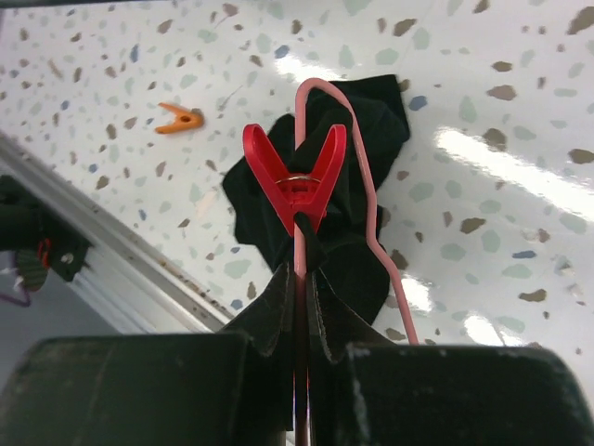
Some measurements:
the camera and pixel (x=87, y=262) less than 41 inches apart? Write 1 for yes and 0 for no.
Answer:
1
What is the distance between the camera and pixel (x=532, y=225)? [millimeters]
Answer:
290 millimeters
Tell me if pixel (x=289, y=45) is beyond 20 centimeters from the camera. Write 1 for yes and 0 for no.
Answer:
1
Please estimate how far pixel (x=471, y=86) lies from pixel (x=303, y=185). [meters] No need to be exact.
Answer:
0.25 meters
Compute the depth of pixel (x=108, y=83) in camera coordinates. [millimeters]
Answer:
457 millimeters
